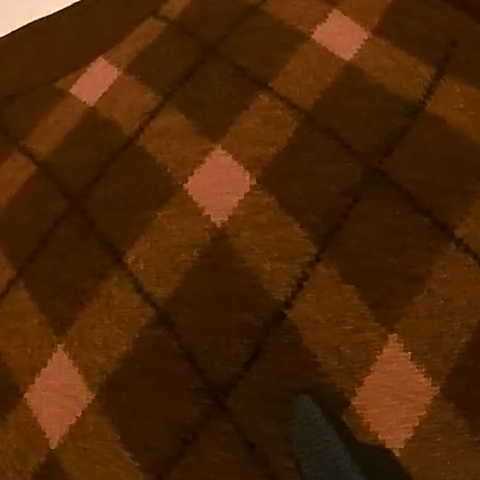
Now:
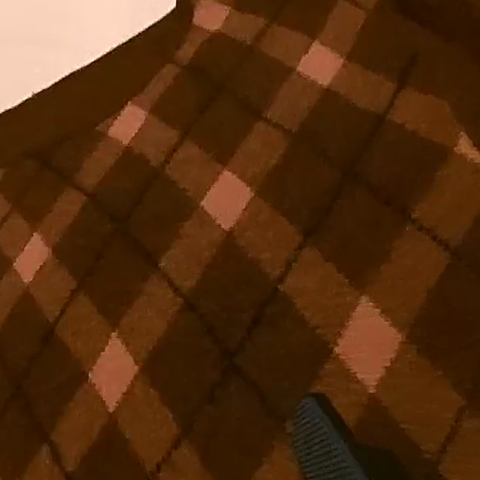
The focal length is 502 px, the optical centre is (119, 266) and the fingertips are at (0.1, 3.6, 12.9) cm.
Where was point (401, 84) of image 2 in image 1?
[440, 71]
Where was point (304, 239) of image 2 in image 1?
[318, 246]
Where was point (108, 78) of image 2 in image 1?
[77, 30]
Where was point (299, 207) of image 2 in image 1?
[310, 206]
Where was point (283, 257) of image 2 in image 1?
[287, 267]
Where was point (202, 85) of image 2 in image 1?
[191, 45]
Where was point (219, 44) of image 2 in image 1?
[215, 2]
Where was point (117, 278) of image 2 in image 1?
[67, 269]
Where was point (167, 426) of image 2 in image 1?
[125, 467]
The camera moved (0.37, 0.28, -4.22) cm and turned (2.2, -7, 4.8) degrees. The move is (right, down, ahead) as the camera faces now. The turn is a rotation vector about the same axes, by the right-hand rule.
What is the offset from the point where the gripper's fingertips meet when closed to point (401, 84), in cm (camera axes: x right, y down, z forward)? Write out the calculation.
In image 1: (440, 71)
Lens distortion: too large to triangulate
Estimated depth ≈ 15.4 cm
Right of the camera ≈ 10.3 cm
Down from the camera ≈ -6.7 cm
From the fingertips = (right, down, depth) − fingertips = (10.3, -6.7, 15.4) − (0.1, 3.6, 12.9) = (10.2, -10.3, 2.5) cm
Between the fingers? no
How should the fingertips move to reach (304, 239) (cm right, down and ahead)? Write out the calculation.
In image 1: (318, 246)
Lens distortion: significant, but it mostly cancels in the depth
With the camera's turn undone = (318, 246) rotated by (-2.2, 7, -4.8) degrees = (391, 244)
Disparity in x = 391 − 304 = 87 px
Pixels from centre = 391 − 119 = 272 px
Depth = (focal length × move right − pixels from centre × move ahead) / disparity = (502 × 0.37 − 272 × (-4.22)) / 87 = (185.74 − (-1147.84)) / 87 = 1333.58 / 87 = 15.3 cm
Right of the camera ≈ 6.0 cm
Down from the camera ≈ -0.9 cm
From the fingertips = (right, down, depth) − fingertips = (6.0, -0.9, 15.3) − (0.1, 3.6, 12.9) = (5.9, -4.5, 2.4) cm
Between the fingers? no
